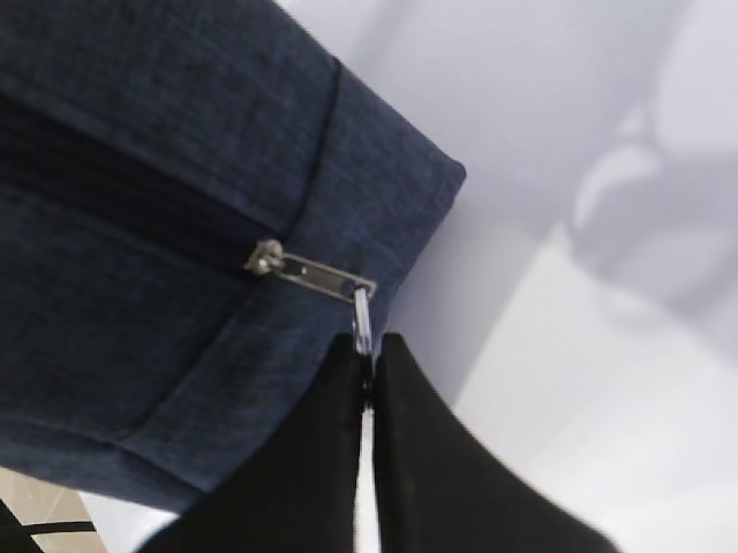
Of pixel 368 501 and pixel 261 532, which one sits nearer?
pixel 261 532

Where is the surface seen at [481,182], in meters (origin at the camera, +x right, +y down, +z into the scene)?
(0.040, -0.027, 0.208)

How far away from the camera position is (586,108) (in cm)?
19.3

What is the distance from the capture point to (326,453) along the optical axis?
76mm

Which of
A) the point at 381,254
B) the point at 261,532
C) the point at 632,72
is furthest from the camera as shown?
the point at 632,72

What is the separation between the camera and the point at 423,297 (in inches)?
8.34

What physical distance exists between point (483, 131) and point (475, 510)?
168 mm

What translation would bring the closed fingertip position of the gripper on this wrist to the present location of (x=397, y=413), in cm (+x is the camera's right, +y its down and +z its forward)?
(0.5, -0.1, -3.5)

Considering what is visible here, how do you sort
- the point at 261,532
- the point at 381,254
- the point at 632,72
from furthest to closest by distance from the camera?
the point at 632,72 > the point at 381,254 > the point at 261,532

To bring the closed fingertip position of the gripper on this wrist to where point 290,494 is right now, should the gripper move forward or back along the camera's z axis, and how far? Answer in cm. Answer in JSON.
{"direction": "back", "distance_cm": 5.5}

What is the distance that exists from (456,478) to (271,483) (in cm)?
2.2

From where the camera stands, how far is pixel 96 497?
28.2cm

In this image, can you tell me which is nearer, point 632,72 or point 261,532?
point 261,532

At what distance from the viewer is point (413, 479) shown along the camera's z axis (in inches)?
2.73

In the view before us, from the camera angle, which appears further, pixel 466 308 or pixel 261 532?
pixel 466 308

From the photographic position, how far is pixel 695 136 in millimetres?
175

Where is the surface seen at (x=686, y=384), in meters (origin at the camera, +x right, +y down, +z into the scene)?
(0.091, 0.037, 0.165)

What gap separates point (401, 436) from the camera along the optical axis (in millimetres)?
80

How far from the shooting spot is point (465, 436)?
0.266 feet

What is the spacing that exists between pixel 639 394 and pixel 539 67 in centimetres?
11.6

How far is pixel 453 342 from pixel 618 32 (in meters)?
0.119

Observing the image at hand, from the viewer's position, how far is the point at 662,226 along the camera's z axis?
17.5 cm

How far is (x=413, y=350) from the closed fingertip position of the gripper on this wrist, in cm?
9.2

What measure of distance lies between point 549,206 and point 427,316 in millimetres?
58

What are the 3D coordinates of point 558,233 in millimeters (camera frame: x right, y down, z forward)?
(63, -8, 191)

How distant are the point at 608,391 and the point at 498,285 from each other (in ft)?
0.158

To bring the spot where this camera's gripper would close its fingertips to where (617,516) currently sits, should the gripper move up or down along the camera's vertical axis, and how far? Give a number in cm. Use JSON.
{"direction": "down", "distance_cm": 5.2}
